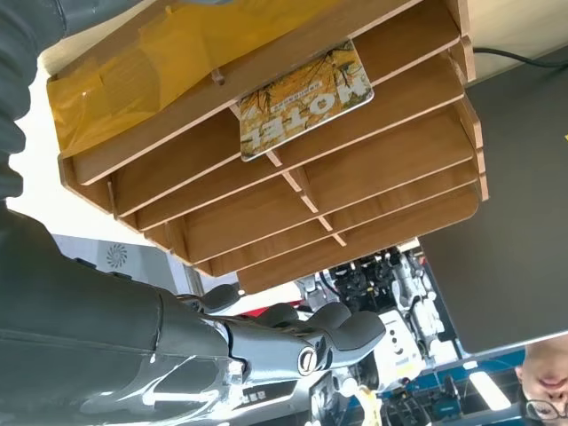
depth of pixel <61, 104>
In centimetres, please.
21.0 centimetres
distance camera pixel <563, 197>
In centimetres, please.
29.3 centimetres
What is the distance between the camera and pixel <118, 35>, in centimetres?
20.3 centimetres
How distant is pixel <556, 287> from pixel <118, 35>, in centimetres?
32.5 centimetres
